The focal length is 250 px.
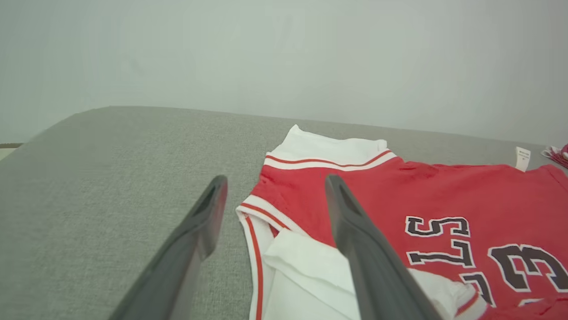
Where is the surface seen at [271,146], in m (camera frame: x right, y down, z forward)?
(-0.017, -0.017, 0.320)

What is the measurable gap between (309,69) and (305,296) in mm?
477

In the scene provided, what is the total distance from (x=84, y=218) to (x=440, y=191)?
13.57 inches

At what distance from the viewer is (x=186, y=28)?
476mm

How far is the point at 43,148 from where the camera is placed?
0.269 metres

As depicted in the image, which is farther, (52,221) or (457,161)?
(457,161)

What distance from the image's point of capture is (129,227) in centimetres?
19.1

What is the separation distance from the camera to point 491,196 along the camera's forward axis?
27.9 centimetres

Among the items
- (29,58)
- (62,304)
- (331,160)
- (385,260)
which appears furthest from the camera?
(29,58)

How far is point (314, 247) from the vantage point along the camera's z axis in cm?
18.8

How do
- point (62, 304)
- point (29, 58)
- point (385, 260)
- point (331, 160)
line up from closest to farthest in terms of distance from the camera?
1. point (385, 260)
2. point (62, 304)
3. point (331, 160)
4. point (29, 58)

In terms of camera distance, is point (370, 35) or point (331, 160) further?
point (370, 35)

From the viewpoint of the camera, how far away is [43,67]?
47.3 centimetres

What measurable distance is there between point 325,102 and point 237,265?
474mm

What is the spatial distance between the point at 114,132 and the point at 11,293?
0.214 meters

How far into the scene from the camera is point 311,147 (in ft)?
1.062

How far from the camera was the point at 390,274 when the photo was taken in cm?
6.4

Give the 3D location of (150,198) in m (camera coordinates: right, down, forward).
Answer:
(-0.121, 0.035, 0.217)

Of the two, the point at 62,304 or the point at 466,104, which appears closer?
the point at 62,304

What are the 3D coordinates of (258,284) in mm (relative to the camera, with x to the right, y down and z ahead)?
(-18, 86, 170)

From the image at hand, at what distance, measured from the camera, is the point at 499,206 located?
0.880ft

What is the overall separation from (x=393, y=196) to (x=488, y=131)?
61.1 centimetres

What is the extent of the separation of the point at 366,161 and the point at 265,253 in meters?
0.174
